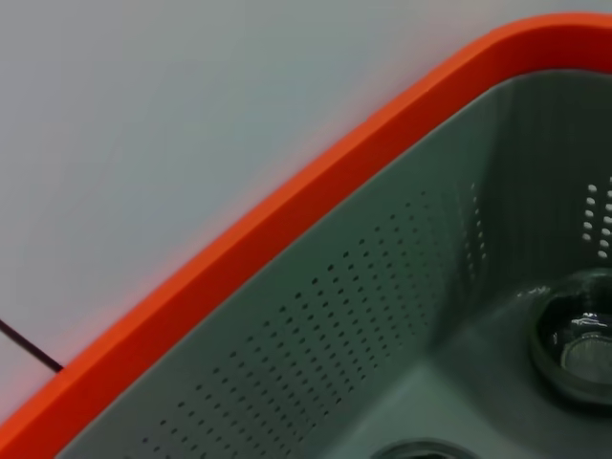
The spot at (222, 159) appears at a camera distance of 22 cm.
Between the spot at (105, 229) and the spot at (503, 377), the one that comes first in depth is the spot at (105, 229).
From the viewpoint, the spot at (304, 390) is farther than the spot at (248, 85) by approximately 9 cm.
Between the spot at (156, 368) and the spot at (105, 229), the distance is 6 cm.
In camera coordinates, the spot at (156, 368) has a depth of 24 cm.
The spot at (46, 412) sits 21 cm from the camera.
